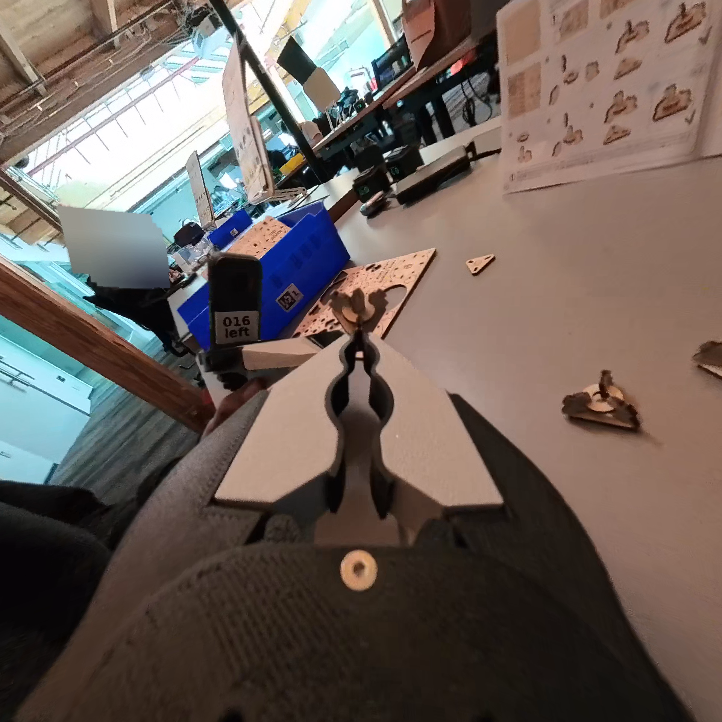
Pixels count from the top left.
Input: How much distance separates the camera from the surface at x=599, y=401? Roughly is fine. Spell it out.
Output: Seven inches
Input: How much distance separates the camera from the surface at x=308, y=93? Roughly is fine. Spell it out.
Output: Ninety-four inches
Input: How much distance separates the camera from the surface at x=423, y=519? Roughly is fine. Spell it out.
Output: Three inches
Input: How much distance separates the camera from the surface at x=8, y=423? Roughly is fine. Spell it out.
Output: One hundred thirty-one inches
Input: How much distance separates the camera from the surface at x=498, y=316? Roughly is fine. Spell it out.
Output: Ten inches
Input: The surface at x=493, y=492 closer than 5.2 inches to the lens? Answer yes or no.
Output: Yes
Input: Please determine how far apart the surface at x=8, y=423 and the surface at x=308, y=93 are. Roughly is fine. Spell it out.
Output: One hundred eighty inches
